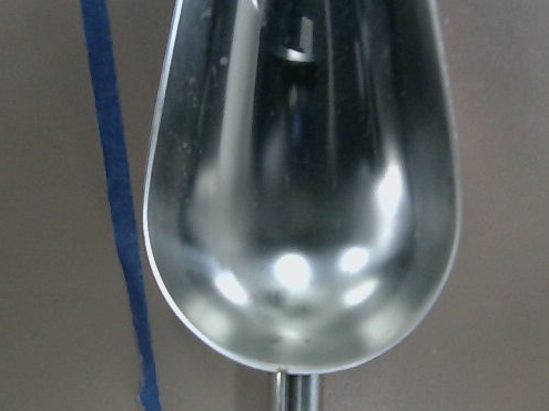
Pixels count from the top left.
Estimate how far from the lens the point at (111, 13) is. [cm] 18.5
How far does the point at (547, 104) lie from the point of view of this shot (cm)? 19.6
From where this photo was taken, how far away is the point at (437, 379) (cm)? 22.2
